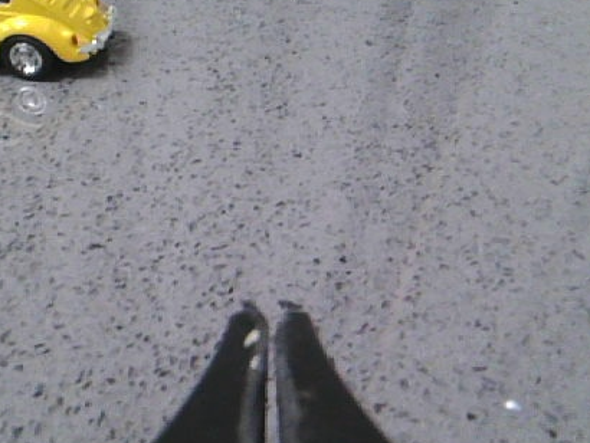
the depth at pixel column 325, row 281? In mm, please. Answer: 193
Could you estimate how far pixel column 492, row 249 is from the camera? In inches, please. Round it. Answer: 8
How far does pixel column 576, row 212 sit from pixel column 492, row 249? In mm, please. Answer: 38
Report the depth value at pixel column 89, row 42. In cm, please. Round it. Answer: 26
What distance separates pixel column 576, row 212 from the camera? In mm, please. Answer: 228
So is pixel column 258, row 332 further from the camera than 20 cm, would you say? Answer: Nope
